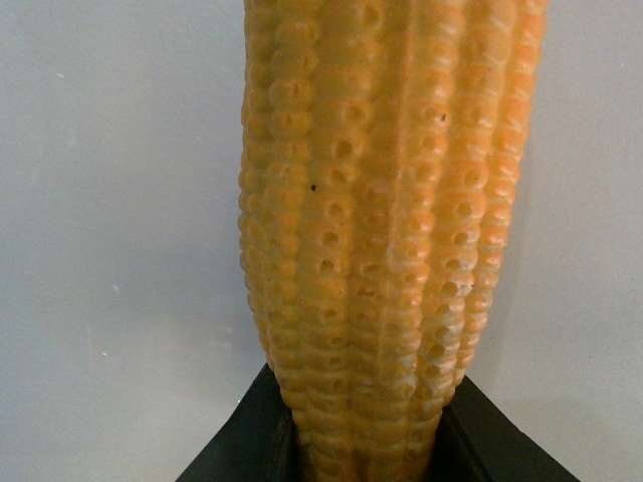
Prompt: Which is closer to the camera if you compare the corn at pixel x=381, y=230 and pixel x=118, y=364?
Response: the corn at pixel x=381, y=230

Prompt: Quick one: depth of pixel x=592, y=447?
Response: 4.5in

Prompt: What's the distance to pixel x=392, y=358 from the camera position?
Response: 2.4in

